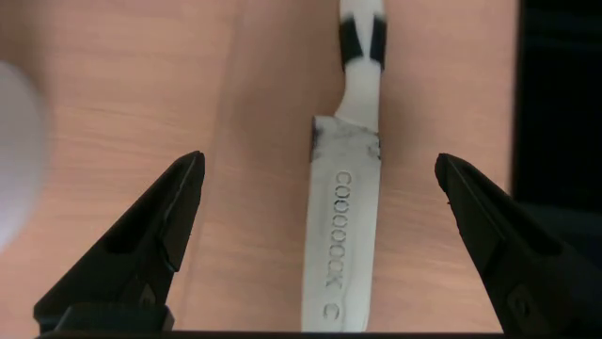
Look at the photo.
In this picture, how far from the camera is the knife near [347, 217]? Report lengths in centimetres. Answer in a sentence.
I'd estimate 20.8 centimeters.
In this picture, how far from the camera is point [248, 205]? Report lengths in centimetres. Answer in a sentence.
I'd estimate 22.8 centimeters.
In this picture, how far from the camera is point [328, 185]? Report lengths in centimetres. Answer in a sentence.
I'd estimate 21.5 centimeters.
